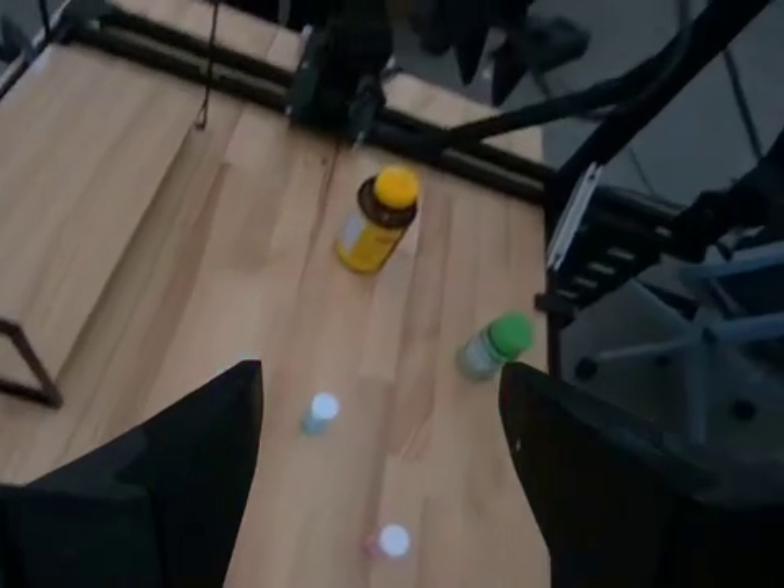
Counting only the direction the gripper points, the white cap seen at (392, 539) is ahead of the jaw tips by 266 mm.
With the gripper as reference, the white cap seen at (392, 539) sits to the right.
